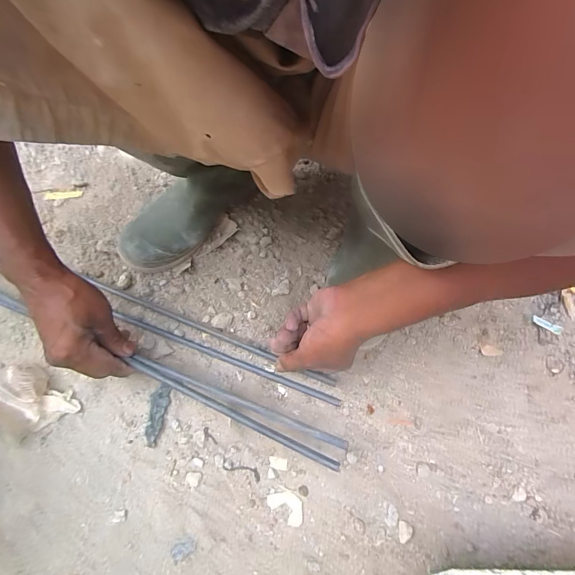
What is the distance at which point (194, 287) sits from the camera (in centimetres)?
49.8

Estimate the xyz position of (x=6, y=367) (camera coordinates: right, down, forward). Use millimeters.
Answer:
(-343, 94, 456)

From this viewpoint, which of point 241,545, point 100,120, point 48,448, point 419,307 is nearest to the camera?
point 100,120

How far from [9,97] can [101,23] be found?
70 mm

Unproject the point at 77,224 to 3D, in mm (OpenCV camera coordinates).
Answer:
(-329, -104, 560)

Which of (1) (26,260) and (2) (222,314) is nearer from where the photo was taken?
(1) (26,260)

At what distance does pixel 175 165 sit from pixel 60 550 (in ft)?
1.259

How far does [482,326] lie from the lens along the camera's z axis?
0.467 m

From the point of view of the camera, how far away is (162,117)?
0.759ft

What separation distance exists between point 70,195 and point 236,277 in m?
0.331

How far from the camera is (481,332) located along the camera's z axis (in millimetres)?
463

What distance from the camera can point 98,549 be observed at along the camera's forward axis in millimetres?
367

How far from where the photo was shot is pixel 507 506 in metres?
0.368

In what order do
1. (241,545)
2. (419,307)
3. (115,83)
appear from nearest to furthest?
(115,83), (419,307), (241,545)

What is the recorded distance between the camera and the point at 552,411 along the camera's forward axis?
1.362ft

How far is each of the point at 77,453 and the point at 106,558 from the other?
0.336 feet

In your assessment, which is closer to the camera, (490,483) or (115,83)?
(115,83)

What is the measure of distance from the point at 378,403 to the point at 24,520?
14.69 inches

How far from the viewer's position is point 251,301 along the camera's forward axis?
1.599ft

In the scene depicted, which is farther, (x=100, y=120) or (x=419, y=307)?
(x=419, y=307)

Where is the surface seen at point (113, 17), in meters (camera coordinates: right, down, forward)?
(-0.087, -0.135, 0.166)

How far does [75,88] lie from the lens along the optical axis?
22.7cm

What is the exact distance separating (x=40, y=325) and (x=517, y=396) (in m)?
0.521
